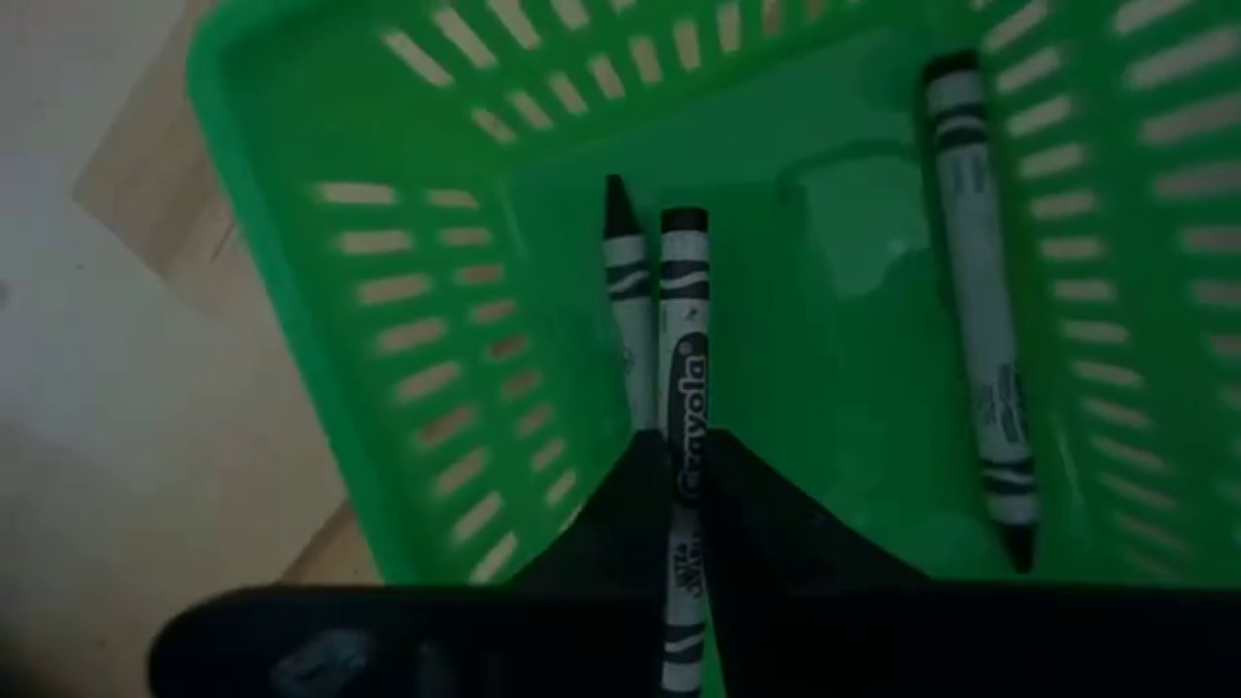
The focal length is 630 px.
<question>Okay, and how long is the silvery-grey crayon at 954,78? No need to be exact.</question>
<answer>About 9 cm</answer>
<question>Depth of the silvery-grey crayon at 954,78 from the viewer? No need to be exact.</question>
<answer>About 10 cm</answer>
